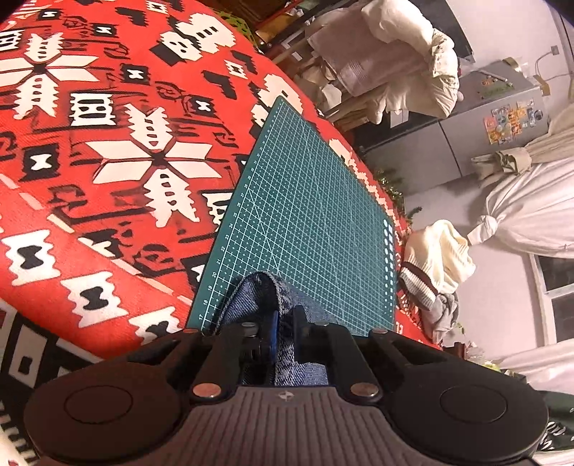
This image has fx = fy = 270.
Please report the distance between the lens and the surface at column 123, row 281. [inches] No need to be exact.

5 in.

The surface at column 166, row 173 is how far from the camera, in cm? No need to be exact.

16 cm.

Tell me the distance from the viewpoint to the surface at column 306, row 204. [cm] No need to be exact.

27 cm.

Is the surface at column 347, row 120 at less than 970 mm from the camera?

No.

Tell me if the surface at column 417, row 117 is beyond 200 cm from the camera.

No.

